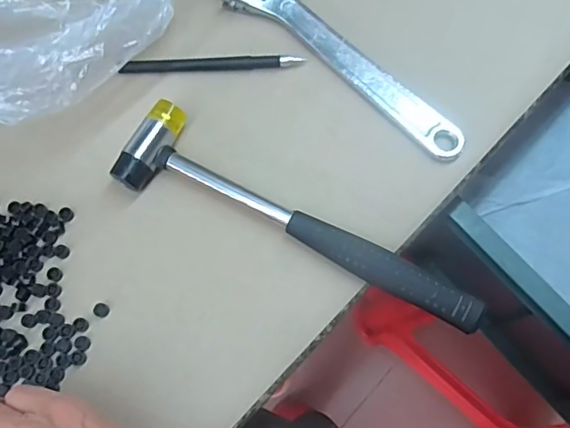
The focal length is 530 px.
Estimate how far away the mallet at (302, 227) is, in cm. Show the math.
Endpoints: (142, 121), (473, 333)
Physical size ≈ 25.5 cm
Size in the image = √((473 - 142)² + (333 - 121)²) = 393 px
Distance from the camera = focal length × physical size / size in the image = 530 × 25.5 / 393 = 34.4 cm
